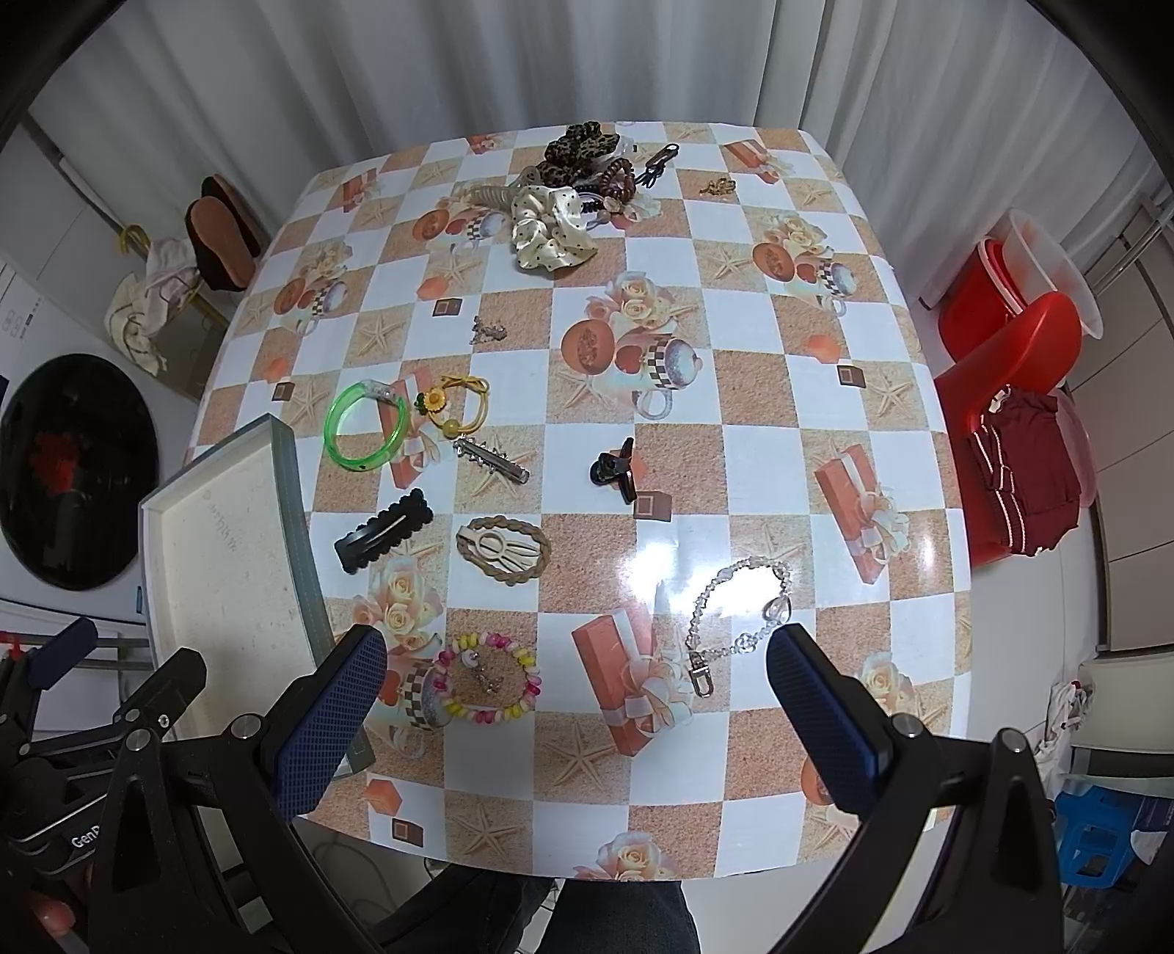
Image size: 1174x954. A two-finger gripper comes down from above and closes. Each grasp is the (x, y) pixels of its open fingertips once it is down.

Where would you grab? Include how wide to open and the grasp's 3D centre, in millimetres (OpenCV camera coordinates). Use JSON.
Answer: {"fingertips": [[599, 426], [638, 500]], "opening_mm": 60, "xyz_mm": [30, -26, 306]}

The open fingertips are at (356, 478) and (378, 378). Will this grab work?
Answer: Yes

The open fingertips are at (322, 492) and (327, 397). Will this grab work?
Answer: No

